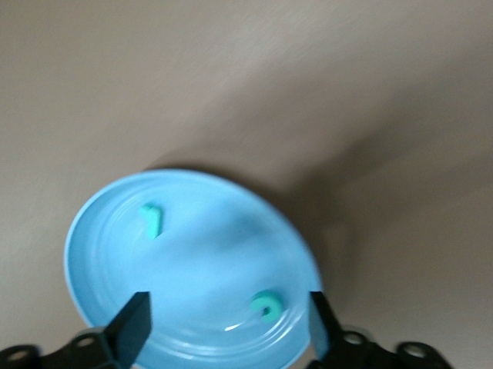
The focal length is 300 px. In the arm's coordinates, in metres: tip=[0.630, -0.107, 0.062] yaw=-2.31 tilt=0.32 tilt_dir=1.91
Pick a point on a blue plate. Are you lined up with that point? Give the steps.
Blue plate: at (226, 268)
Where the gripper would land: (247, 242)
Offset right in the picture ≈ -0.017 m
Offset up in the picture ≈ -0.025 m
Picture right, in the arm's axes = (cos(yaw), sin(yaw)) = (cos(-2.31), sin(-2.31)) = (-0.674, -0.739)
Picture up, in the arm's axes = (-sin(yaw), cos(yaw)) = (0.739, -0.674)
Move = offset right × picture right + offset up × picture up = -0.017 × (-0.674, -0.739) + (-0.025) × (0.739, -0.674) = (-0.007, 0.029) m
New position = tip + move = (0.630, -0.107) + (-0.007, 0.029) = (0.623, -0.078) m
Length of the move = √((-0.007)² + 0.029²) = 0.030 m
Lined up (within 0.02 m)? 0.030 ≥ 0.02, so no
